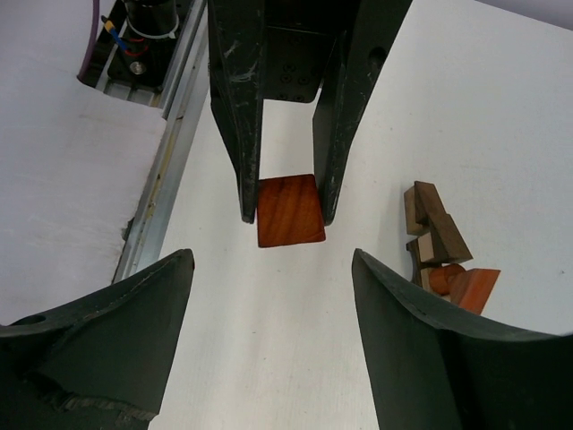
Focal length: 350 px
Input: Is point (16, 175) located more distant from the camera compared to point (78, 74)?
Output: no
Input: Find which of point (323, 159) and point (176, 114) lies farther from the camera.
Output: Between point (176, 114) and point (323, 159), the one that lies farther from the camera is point (176, 114).
Input: Is point (188, 90) nearer than 100cm to the camera or not?
Output: yes
Input: Where along the depth axis is point (166, 124), counting from the camera?
Output: From where the picture was taken, point (166, 124) is about 44.3cm away.
Input: Looking at this photo, what's the depth of point (372, 117)?
Output: Point (372, 117) has a depth from the camera of 51.1cm.
Input: What's the as-the-crow-flies distance from point (188, 90) to point (16, 175)?
Output: Point (188, 90) and point (16, 175) are 23.1cm apart.
